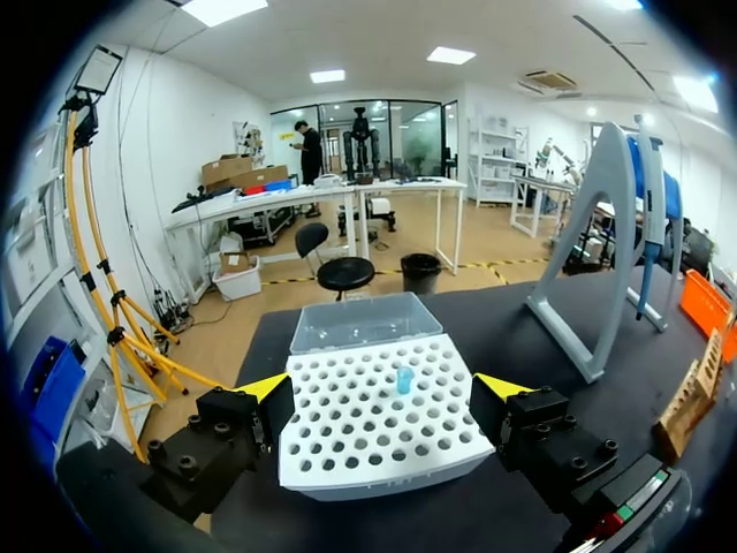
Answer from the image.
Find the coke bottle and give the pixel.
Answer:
I don't see any coke bottle in this image.
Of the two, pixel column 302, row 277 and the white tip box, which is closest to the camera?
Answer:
The white tip box is closer.
